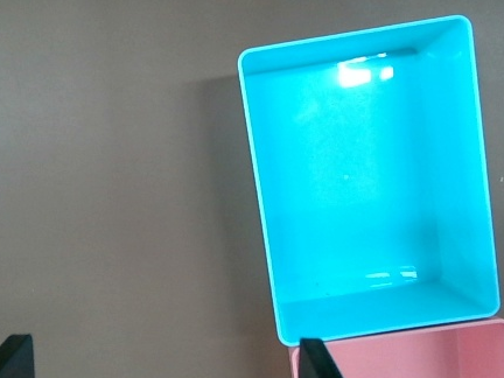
The true width of the blue bin at [364, 123] is 249 millimeters.
The distance of the pink bin at [445, 373] from the blue bin at [364, 123] is about 341 millimeters.
